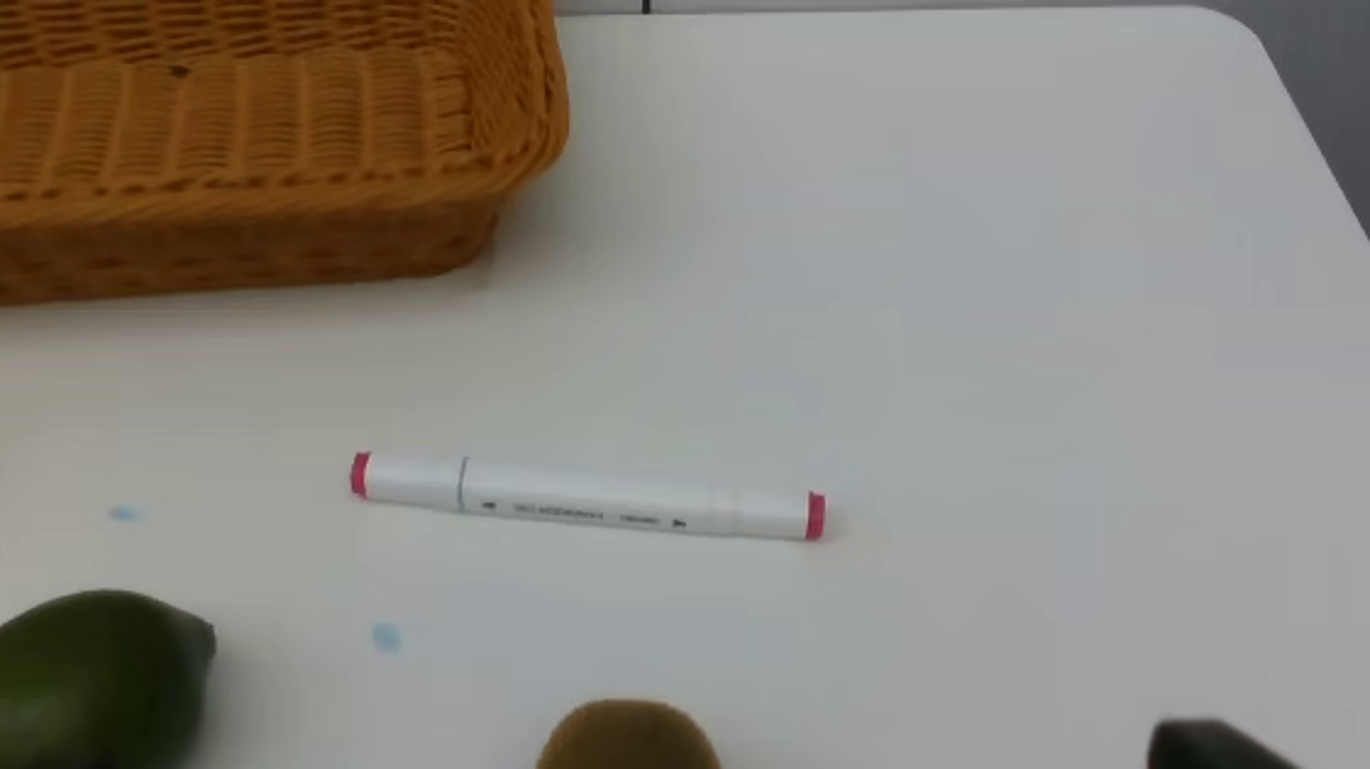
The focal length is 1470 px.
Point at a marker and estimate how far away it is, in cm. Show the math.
Location: (445, 484)
Edge pixels: (350, 473), (824, 522)
Size in pixels = sqrt((824 - 350)^2 + (522 - 473)^2) = 477 px
Actual size ≈ 15.4 cm
Depth = focal length * actual size / size in pixels = 1470 * 15.4 / 477 = 47.5 cm
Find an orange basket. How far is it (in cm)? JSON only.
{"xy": [194, 96], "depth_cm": 62.0}
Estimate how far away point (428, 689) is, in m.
0.434
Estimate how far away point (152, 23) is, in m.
0.627
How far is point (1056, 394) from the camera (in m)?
0.520
